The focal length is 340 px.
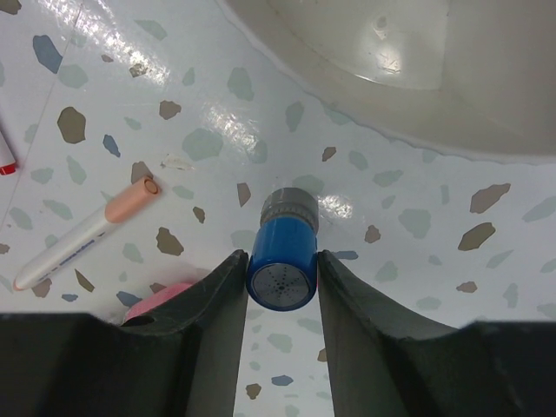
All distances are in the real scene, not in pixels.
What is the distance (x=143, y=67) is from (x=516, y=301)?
23.6 cm

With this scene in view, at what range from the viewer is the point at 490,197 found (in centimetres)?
16.9

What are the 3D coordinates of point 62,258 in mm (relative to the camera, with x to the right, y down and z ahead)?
(-130, 26, 198)

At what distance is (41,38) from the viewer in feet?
0.495

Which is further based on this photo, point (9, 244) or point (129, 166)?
point (9, 244)

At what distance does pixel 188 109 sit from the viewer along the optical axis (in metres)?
0.161

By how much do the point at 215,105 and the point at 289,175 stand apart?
0.159 feet

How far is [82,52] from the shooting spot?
15.2 centimetres

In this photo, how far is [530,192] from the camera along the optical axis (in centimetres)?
16.6

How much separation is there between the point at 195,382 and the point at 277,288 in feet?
0.227

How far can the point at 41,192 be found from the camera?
18.9cm

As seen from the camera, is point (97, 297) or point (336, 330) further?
point (97, 297)

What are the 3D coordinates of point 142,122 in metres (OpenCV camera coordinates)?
(-0.069, -0.045, 0.165)

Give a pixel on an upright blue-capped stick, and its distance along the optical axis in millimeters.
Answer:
(281, 278), 130 millimeters

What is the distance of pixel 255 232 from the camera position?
0.623 ft

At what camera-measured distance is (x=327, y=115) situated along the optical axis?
0.157 metres

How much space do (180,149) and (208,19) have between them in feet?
0.199
